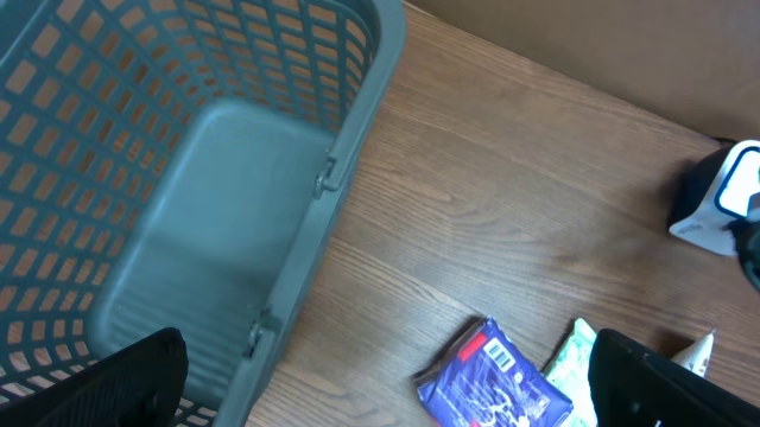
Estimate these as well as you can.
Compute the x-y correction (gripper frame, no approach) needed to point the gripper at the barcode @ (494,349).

Right 12.5 cm and down 24.7 cm

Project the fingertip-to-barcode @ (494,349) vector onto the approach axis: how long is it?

24.6 cm

